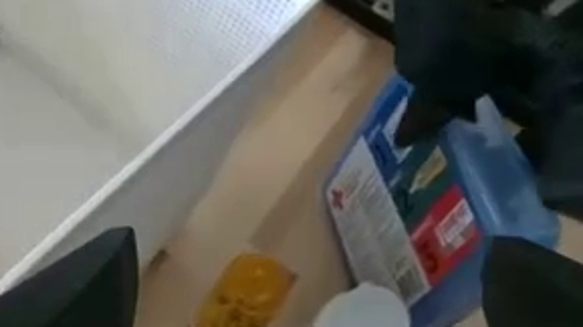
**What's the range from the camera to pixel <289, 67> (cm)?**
57.5 cm

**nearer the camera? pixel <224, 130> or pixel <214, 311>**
Pixel <224, 130>

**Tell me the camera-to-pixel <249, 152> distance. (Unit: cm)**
50.6 cm

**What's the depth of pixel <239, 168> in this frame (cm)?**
49.4 cm

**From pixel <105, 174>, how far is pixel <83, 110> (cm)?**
5.6 cm

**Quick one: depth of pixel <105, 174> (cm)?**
44.6 cm

